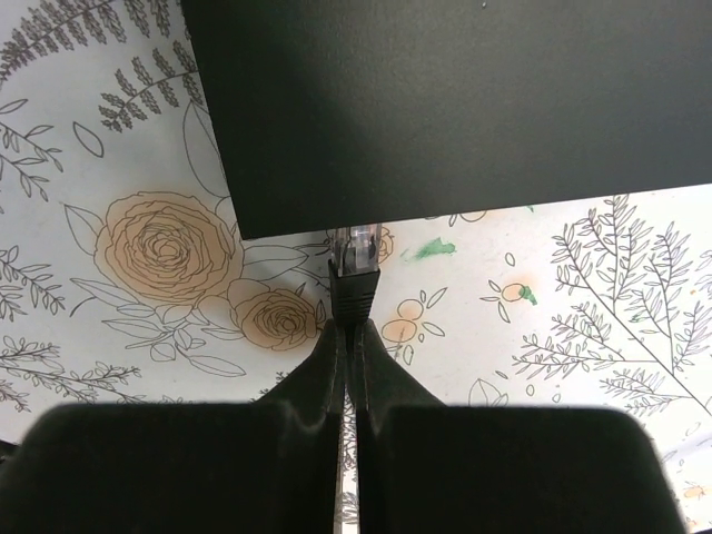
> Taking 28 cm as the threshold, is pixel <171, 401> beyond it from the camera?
no
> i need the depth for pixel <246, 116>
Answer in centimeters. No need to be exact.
around 8 cm
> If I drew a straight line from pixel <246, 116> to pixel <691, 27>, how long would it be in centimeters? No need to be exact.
around 9 cm
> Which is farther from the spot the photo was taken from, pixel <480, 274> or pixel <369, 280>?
pixel <480, 274>
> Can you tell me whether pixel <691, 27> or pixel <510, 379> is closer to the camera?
pixel <691, 27>
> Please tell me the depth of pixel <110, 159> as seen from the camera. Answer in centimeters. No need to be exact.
around 11 cm
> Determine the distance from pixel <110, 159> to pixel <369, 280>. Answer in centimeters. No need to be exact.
around 7 cm
